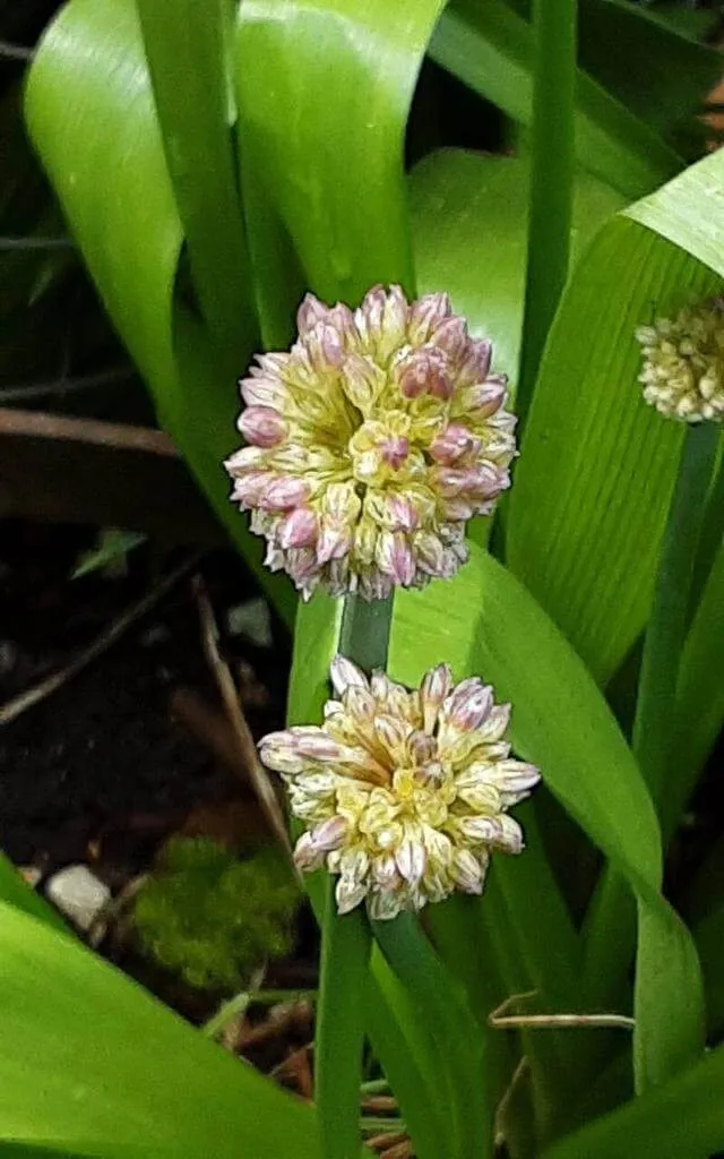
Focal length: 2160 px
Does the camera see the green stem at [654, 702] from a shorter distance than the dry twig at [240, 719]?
yes
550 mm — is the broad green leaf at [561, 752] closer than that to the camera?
yes
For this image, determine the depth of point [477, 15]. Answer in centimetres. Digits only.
39
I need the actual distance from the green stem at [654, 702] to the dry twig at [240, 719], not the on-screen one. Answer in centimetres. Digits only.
15
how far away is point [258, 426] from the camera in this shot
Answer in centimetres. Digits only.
24
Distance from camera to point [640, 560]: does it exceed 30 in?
no
